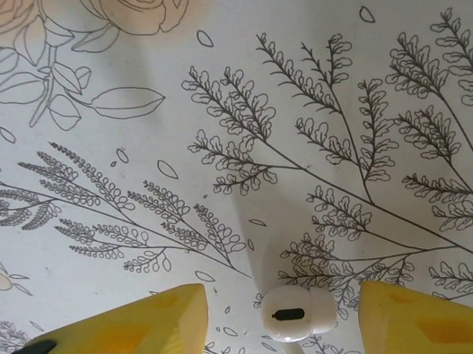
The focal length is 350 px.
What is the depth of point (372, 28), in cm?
7.8
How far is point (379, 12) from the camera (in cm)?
7.7
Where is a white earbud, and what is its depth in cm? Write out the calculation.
Pixel: (297, 313)
Edge pixels: (277, 340), (317, 288)
Size in the image = √((317 - 277)² + (340 - 288)²) = 66 px
Physical size ≈ 1.9 cm
Depth = focal length · physical size / size in the image = 350 · 1.9 / 66 = 10.1 cm
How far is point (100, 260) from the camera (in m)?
0.113
